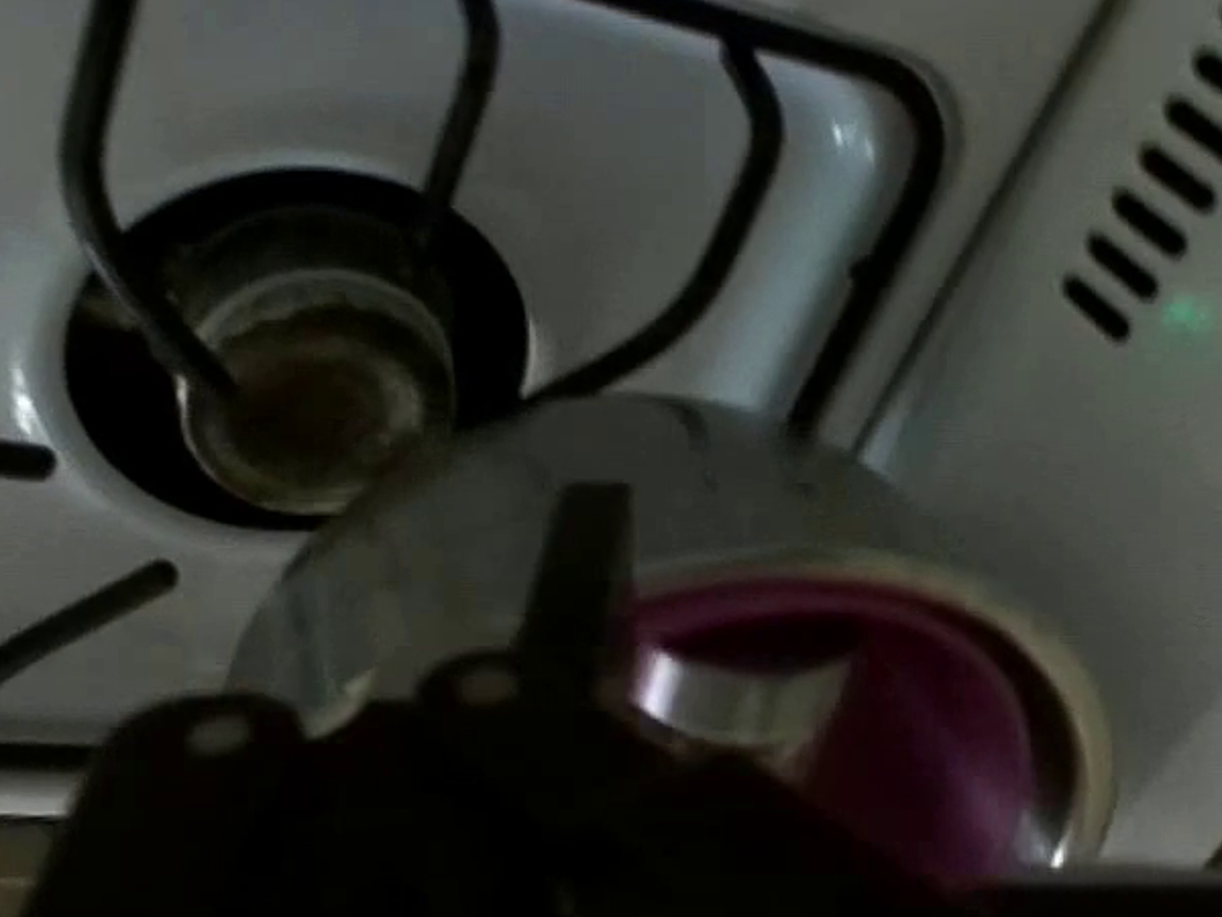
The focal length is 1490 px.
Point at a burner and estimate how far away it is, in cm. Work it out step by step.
Position in the image: (361, 331)
Edges: (96, 447), (472, 228)
Span in pixels = √((472 - 96)² + (447 - 228)²) = 435 px
Real span ≈ 10.1 cm
Distance = focal length × real span / span in pixels = 1490 × 10.1 / 435 = 34.6 cm
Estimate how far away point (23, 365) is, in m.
0.322
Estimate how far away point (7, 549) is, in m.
0.349
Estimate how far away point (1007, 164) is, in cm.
34.0
